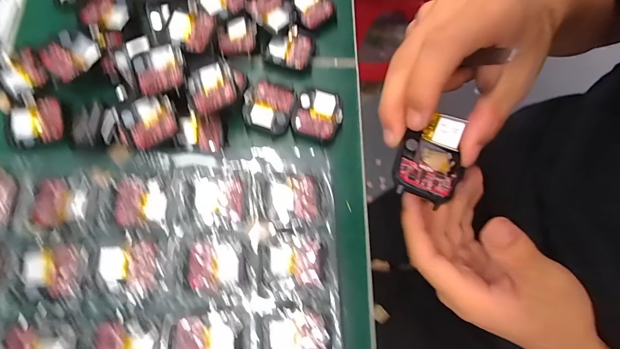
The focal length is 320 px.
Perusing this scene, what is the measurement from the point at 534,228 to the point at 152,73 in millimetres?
395

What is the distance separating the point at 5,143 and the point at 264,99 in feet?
0.65

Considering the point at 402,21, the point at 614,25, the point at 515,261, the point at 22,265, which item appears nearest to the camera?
the point at 515,261

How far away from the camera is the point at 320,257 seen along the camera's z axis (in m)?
0.23

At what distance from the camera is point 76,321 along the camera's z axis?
0.21 meters

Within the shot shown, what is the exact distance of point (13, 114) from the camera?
25.1 centimetres

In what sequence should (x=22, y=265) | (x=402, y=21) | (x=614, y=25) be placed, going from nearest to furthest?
(x=22, y=265)
(x=614, y=25)
(x=402, y=21)

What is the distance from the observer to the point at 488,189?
36.6 cm

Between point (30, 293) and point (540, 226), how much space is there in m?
0.45

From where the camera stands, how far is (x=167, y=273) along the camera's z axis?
0.717 ft

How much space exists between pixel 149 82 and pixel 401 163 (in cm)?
18.9

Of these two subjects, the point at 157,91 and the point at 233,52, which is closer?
the point at 157,91

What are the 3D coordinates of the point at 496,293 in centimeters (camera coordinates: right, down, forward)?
(11.3, 7.3, 19.8)

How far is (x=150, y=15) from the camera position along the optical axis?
0.27 meters

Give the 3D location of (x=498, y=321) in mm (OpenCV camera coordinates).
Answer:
(118, 92, 203)

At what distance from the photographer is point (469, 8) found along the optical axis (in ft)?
0.54

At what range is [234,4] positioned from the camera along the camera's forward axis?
0.934ft

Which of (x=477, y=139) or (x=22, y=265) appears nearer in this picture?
(x=477, y=139)

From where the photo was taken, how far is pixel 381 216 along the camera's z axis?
0.42 metres

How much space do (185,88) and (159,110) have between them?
0.083ft

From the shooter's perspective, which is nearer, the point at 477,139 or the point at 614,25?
the point at 477,139

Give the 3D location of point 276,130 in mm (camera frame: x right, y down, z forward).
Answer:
(-27, -36, 263)

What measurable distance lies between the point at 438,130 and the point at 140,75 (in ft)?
0.70
